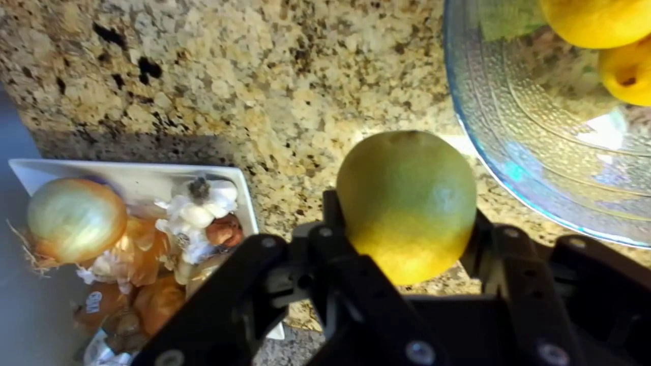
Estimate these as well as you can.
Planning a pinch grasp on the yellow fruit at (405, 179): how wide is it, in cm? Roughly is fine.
5 centimeters
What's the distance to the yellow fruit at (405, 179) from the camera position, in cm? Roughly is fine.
13 centimeters
